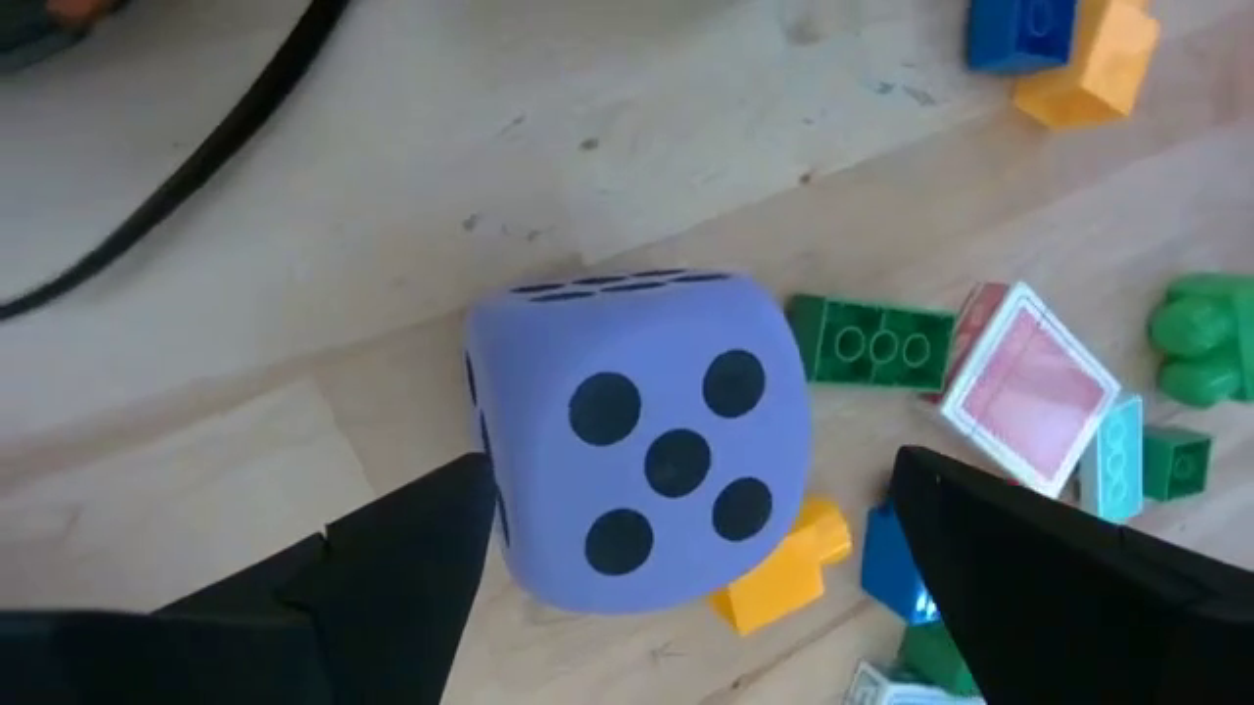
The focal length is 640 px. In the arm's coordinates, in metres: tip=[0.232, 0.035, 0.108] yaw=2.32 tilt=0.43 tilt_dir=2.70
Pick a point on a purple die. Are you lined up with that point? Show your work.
Purple die: pixel (647, 441)
Where the gripper would land: (616, 418)
Offset right in the image ≈ 0.007 m
Offset up in the image ≈ -0.007 m
Image right, in the arm's axes = (cos(yaw), sin(yaw)) = (cos(2.32), sin(2.32)) = (-0.681, 0.732)
Image up, in the arm's axes = (-sin(yaw), cos(yaw)) = (-0.732, -0.681)
Move = offset right × image right + offset up × image up = 0.007 × (-0.681, 0.732) + (-0.007) × (-0.732, -0.681) = (0.000, 0.010) m
Goal = tip + move = (0.232, 0.035) + (0.000, 0.010) = (0.232, 0.045) m
Distance to move = √(0.000² + 0.010²) = 0.010 m
Lined up (within 0.02 m)? 0.010 < 0.02, so yes
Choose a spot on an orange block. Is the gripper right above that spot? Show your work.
Orange block: pixel (786, 568)
Where the gripper would land: (616, 418)
Offset right in the image ≈ 0.081 m
Offset up in the image ≈ -0.078 m
Image right, in the arm's axes = (cos(yaw), sin(yaw)) = (cos(2.32), sin(2.32)) = (-0.681, 0.732)
Image up, in the arm's axes = (-sin(yaw), cos(yaw)) = (-0.732, -0.681)
Move = offset right × image right + offset up × image up = 0.081 × (-0.681, 0.732) + (-0.078) × (-0.732, -0.681) = (0.002, 0.112) m
Goal = tip + move = (0.232, 0.035) + (0.002, 0.112) = (0.234, 0.147) m
Distance to move = √(0.002² + 0.112²) = 0.112 m
Lined up (within 0.02 m)? 0.112 ≥ 0.02, so no
